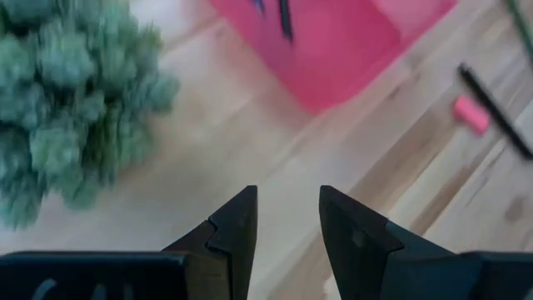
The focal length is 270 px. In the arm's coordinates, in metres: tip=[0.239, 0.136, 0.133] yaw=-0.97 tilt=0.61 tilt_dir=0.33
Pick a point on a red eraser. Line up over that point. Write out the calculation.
Red eraser: at (470, 112)
Going straight down, the gripper lands at: (250, 210)
Gap right in the image ≈ 0.262 m
Gap up in the image ≈ 0.113 m
Image right, in the arm's axes = (cos(yaw), sin(yaw)) = (cos(-0.97), sin(-0.97)) = (0.565, -0.825)
Image up, in the arm's axes = (-sin(yaw), cos(yaw)) = (0.825, 0.565)
Move = gap right × image right + gap up × image up = 0.262 × (0.565, -0.825) + 0.113 × (0.825, 0.565) = (0.241, -0.152) m
Goal = tip + move = (0.239, 0.136) + (0.241, -0.152) = (0.480, -0.016) m
Distance to move = √(0.241² + (-0.152)²) = 0.285 m
Lined up before moving (within 0.02 m)? 0.285 ≥ 0.02, so no
